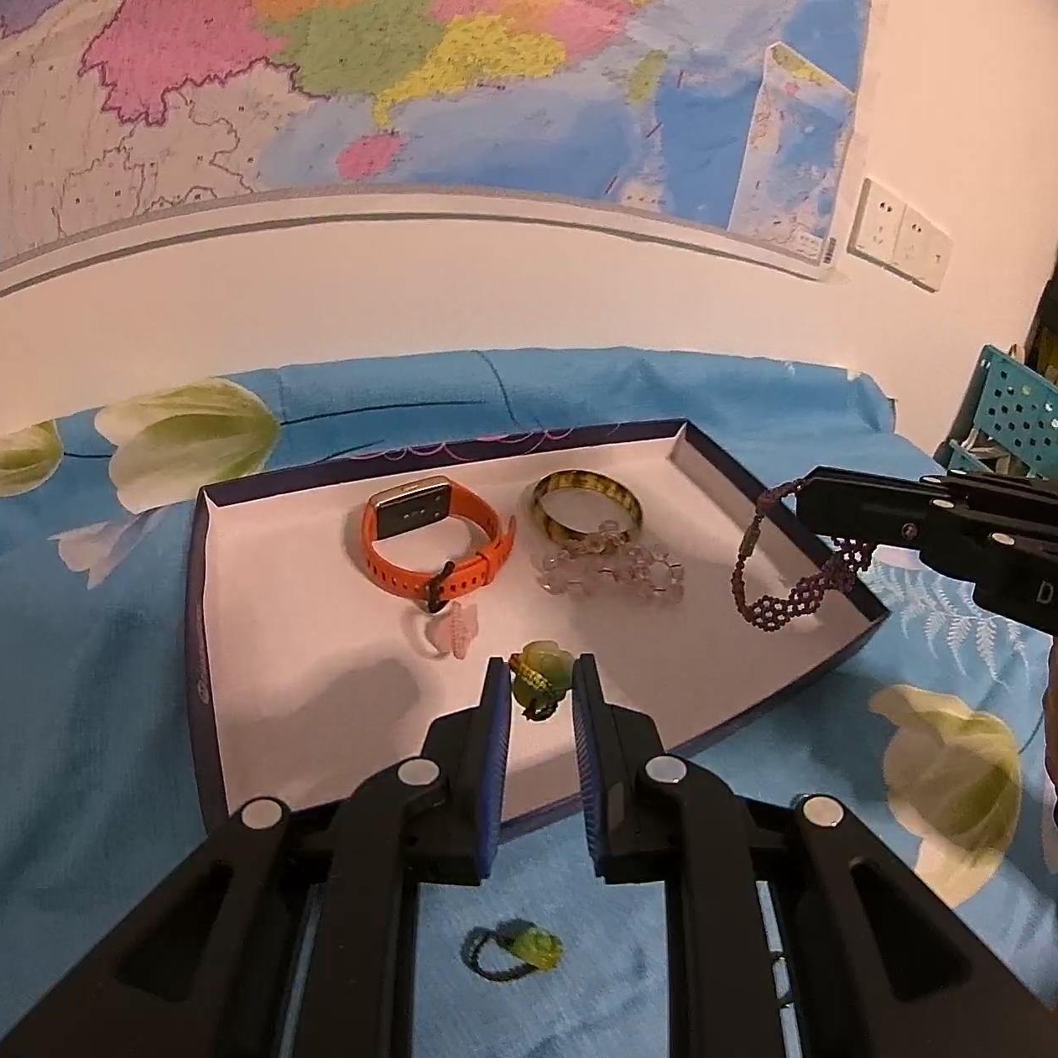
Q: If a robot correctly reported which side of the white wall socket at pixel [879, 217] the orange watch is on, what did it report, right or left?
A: Left
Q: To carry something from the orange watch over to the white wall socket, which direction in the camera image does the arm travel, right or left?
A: Right
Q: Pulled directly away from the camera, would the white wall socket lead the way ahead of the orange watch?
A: Yes
